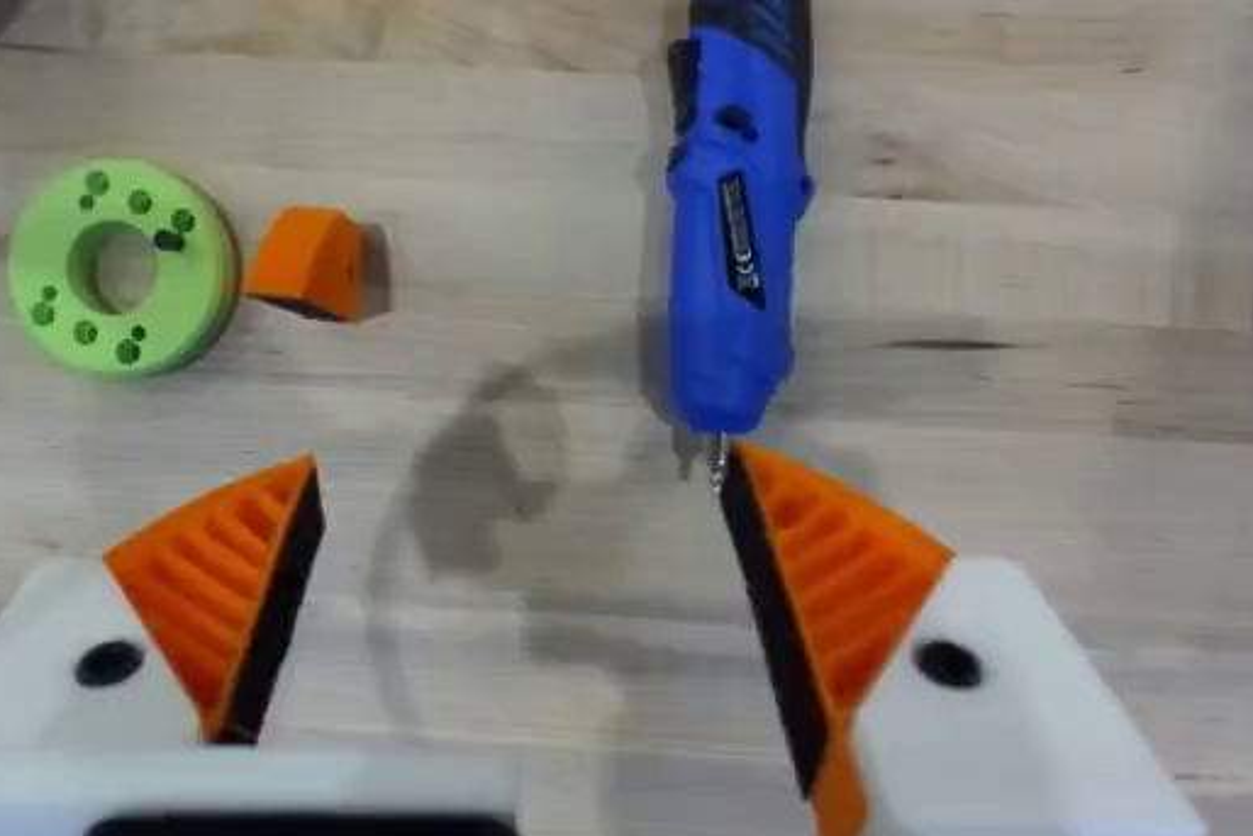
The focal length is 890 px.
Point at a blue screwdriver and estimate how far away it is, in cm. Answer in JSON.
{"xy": [739, 181], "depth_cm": 32.6}
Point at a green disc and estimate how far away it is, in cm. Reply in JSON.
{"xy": [115, 196], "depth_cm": 35.8}
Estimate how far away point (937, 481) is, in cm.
36.7
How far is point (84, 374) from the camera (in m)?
0.381
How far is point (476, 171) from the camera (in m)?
0.372
